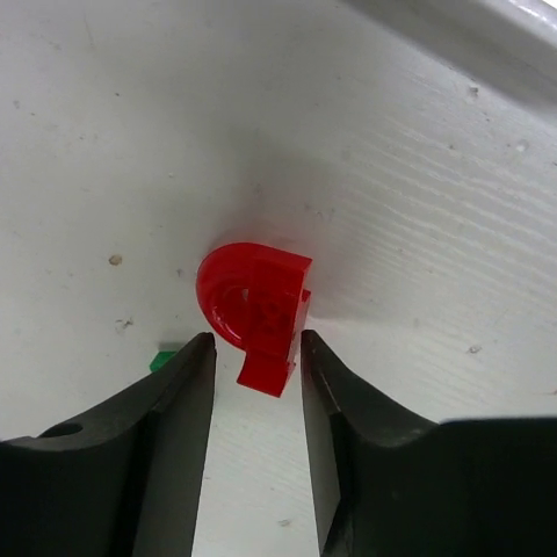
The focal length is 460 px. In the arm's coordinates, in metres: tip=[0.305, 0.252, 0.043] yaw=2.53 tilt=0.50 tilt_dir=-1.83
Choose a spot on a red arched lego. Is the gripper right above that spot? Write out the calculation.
Red arched lego: pixel (252, 295)
Going straight down, the gripper lands at: (257, 341)
Error right in the picture ≈ 0.000 m
Error up in the picture ≈ 0.018 m
Picture right, in the arm's axes = (cos(yaw), sin(yaw)) = (cos(2.53), sin(2.53)) = (-0.819, 0.574)
Picture up, in the arm's axes = (-sin(yaw), cos(yaw)) = (-0.574, -0.819)
Move = error right × picture right + error up × picture up = 0.000 × (-0.819, 0.574) + 0.018 × (-0.574, -0.819) = (-0.010, -0.015) m
New position = tip + move = (0.305, 0.252) + (-0.010, -0.015) = (0.295, 0.237) m
Length of the move = √((-0.010)² + (-0.015)²) = 0.018 m
Lined up (within 0.02 m)? 0.018 < 0.02, so yes
